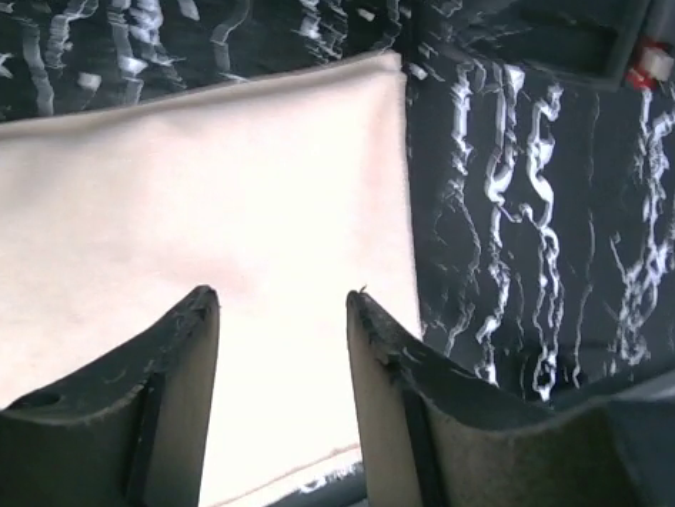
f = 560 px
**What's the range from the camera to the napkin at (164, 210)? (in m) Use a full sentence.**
From the viewpoint of this photo, the napkin at (164, 210) is 0.274 m away.

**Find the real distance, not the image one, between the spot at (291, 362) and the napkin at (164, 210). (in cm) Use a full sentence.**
The actual distance between the spot at (291, 362) and the napkin at (164, 210) is close to 12.0 cm.

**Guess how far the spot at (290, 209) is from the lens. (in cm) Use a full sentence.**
From where the picture was taken, the spot at (290, 209) is about 31.0 cm away.

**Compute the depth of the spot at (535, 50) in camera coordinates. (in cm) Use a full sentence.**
Looking through the camera, the spot at (535, 50) is about 25.6 cm away.

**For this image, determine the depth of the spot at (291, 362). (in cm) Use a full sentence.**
The spot at (291, 362) has a depth from the camera of 33.3 cm.

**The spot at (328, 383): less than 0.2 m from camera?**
No.

